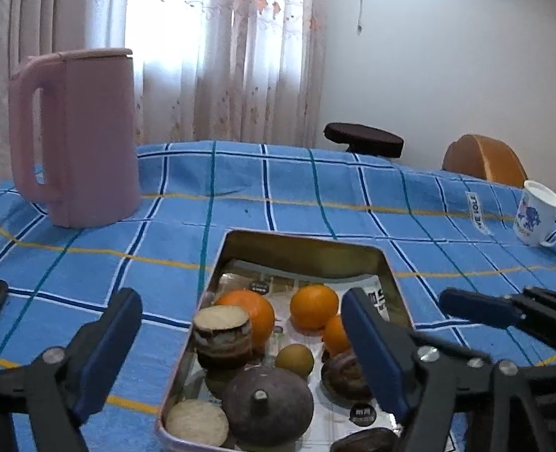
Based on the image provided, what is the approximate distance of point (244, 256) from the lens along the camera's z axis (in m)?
0.292

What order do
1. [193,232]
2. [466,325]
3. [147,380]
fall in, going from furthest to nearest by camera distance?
[193,232] → [466,325] → [147,380]

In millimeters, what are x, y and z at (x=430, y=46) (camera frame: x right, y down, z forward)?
(1289, -1416, 1975)

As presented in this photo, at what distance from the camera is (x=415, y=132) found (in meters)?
2.326

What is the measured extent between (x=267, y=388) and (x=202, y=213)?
282 millimetres

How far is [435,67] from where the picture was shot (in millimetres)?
2037

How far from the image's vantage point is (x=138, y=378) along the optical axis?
0.174 m

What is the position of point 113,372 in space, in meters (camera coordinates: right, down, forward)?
(-0.049, 0.046, 0.077)

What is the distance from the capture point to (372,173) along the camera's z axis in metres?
0.480

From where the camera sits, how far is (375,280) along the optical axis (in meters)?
0.282

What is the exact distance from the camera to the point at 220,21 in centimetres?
116.8

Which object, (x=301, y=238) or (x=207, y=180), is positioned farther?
(x=207, y=180)

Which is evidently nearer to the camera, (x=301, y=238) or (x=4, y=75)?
(x=301, y=238)

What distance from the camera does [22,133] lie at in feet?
0.692

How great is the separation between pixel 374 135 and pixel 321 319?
211.7cm

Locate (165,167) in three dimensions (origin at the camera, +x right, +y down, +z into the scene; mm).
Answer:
(-172, -89, 444)

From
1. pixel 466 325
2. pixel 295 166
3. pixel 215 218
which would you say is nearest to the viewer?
pixel 466 325

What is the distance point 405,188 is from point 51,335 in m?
0.507

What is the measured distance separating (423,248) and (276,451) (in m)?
0.321

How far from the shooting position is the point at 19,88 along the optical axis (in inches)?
7.50

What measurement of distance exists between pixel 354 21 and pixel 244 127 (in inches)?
60.01

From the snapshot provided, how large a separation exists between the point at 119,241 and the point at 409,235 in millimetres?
370

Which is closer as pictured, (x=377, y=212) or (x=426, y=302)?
(x=426, y=302)
